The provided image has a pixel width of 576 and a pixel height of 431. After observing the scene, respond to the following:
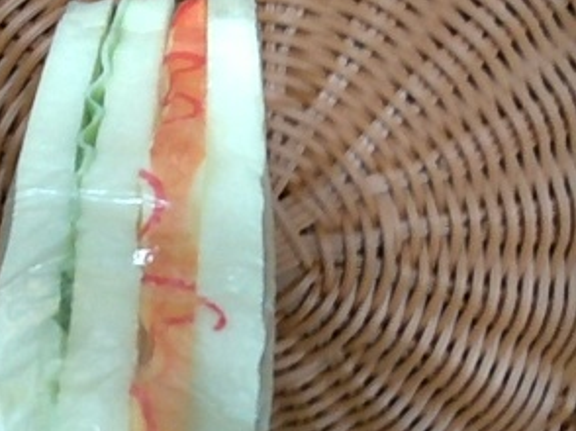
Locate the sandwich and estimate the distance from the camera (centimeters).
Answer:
(140, 335), 12.9 centimeters

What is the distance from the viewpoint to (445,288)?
0.216 m

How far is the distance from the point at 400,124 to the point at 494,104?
0.024 m

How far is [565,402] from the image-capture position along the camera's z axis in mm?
228

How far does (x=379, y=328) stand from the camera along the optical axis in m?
0.220

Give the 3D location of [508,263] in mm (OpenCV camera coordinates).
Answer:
(59, 13, 214)

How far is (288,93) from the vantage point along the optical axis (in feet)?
0.680

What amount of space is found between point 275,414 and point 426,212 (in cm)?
7.2

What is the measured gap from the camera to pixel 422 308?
21.8 centimetres

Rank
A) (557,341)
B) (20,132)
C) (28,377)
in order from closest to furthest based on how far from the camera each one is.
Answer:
1. (28,377)
2. (20,132)
3. (557,341)

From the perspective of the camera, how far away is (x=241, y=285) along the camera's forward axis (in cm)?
13.6

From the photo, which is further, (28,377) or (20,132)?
(20,132)

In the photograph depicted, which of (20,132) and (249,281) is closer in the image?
(249,281)

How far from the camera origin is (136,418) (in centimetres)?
12.4

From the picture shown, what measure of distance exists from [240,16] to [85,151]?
0.047m

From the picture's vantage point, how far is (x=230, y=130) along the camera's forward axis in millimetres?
149

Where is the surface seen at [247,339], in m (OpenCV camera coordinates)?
(-0.007, 0.022, 0.133)

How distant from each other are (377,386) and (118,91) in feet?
0.388
